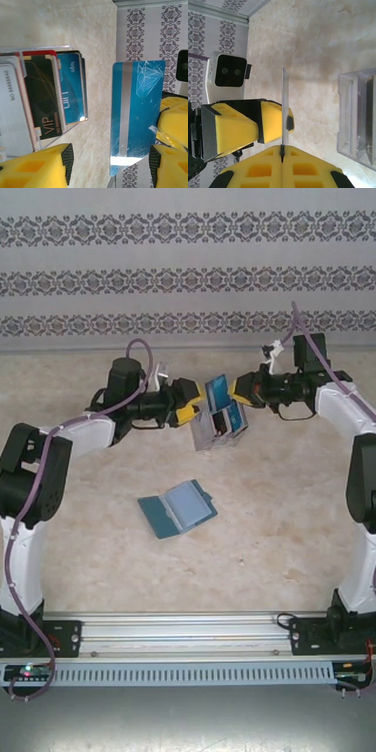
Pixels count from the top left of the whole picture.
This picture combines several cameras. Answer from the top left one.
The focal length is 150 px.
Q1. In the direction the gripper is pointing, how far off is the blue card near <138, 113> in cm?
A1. 3

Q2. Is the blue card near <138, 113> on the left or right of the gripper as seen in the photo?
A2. right

